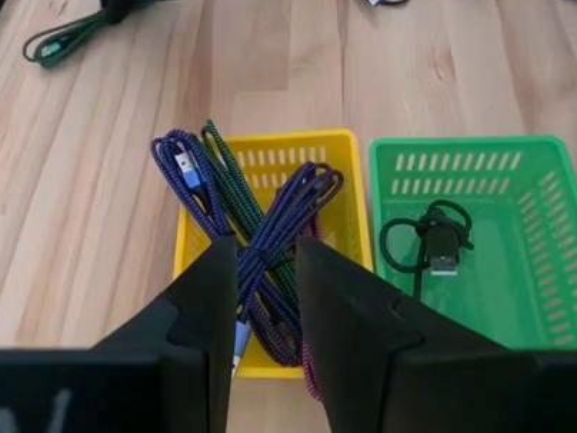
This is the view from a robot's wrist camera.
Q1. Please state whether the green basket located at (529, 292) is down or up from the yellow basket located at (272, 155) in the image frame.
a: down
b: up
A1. a: down

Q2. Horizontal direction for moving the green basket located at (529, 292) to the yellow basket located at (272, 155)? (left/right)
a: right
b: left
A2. b: left

